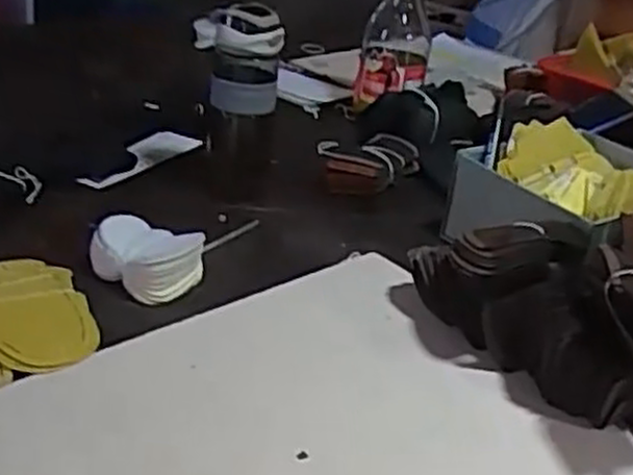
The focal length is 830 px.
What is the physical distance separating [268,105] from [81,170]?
256 millimetres

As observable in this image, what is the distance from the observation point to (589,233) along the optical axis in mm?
821

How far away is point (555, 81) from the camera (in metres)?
1.32

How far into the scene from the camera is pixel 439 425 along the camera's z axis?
68.2 centimetres

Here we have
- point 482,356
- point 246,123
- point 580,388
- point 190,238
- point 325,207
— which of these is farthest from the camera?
point 246,123

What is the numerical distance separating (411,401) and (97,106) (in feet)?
2.78

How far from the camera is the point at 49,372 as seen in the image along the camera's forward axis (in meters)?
0.70

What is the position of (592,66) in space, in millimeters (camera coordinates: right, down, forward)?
(429, -266, 1293)

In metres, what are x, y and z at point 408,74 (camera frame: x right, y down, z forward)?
(0.144, -0.255, 1.306)

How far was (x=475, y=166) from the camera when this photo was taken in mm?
962

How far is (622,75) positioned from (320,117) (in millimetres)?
480

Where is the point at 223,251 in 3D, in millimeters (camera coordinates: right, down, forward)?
(-105, 16, 941)

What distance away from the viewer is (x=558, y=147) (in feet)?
3.40

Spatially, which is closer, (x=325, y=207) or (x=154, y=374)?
(x=154, y=374)

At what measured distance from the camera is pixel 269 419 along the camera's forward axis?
0.68 m

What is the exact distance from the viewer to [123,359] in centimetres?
73.4

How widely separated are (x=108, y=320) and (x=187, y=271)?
0.336 ft

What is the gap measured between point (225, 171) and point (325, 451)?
0.59m

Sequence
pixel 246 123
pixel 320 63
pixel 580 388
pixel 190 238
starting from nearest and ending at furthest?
pixel 580 388 < pixel 190 238 < pixel 246 123 < pixel 320 63

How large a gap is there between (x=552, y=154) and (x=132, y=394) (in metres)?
0.60

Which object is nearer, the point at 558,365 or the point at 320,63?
the point at 558,365

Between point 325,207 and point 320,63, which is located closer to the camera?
point 325,207

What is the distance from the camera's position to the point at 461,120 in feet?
4.22
